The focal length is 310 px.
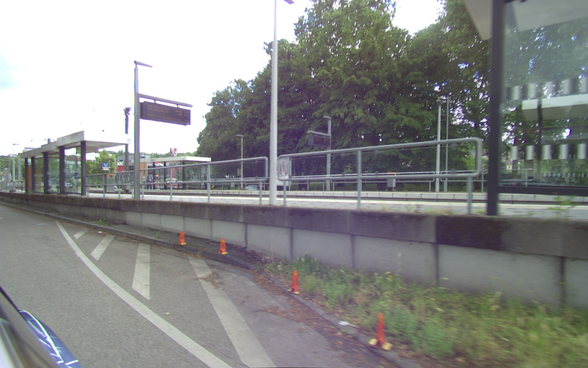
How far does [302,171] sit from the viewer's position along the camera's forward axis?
3836cm

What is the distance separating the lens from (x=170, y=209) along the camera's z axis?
7794 millimetres

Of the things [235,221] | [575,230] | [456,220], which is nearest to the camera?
[575,230]

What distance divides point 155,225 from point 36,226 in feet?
22.6

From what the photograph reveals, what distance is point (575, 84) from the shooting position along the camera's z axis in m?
3.08

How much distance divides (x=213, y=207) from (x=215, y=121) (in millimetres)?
36490

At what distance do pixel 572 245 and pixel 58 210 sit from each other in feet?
63.0

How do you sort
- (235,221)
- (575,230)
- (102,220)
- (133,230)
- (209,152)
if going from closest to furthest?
1. (575,230)
2. (235,221)
3. (133,230)
4. (102,220)
5. (209,152)

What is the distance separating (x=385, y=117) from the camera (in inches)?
930

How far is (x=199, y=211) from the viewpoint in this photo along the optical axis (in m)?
6.98

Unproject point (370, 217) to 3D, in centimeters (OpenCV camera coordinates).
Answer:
(113, 46, 423)

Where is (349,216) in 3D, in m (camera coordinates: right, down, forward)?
(0.88, 0.48, 4.49)

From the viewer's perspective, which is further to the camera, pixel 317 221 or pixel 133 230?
pixel 133 230

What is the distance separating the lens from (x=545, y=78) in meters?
3.13

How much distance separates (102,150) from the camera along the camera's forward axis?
1639 cm

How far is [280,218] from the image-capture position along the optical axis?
211 inches

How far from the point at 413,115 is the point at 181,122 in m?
18.4

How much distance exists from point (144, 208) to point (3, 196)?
95.3 ft

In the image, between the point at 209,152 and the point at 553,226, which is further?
the point at 209,152

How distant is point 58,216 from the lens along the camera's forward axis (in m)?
14.2

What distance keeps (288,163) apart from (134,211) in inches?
461

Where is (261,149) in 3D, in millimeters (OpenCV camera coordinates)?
(-2901, -3435, 32059)

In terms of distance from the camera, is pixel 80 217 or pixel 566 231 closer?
pixel 566 231
